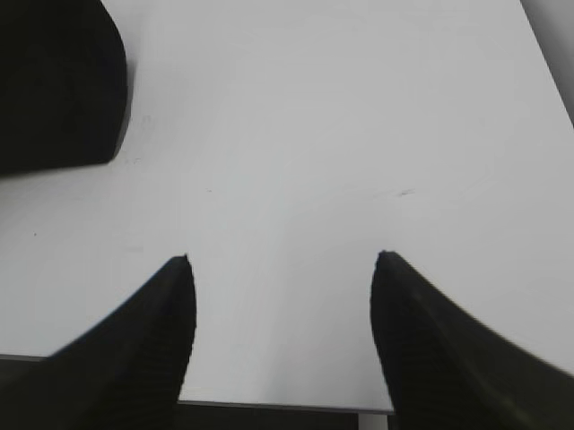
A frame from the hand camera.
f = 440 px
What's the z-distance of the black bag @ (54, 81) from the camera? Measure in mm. Around 352 millimeters.
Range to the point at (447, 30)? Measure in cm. Around 50.6 centimeters.
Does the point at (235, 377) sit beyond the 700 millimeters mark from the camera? No.
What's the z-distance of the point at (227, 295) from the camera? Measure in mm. Around 344 millimeters.
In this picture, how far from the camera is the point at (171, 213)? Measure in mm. Around 386 millimeters.
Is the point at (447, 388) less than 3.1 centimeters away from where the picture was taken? No.
